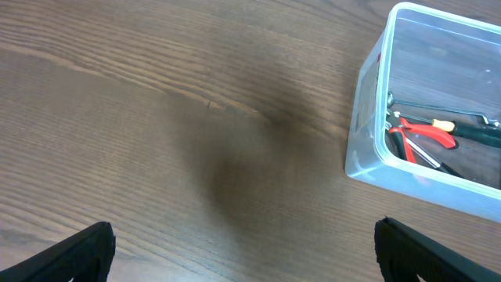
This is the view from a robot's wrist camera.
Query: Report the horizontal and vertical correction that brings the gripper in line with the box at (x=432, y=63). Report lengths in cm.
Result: 22.4 centimeters to the right / 2.2 centimeters up
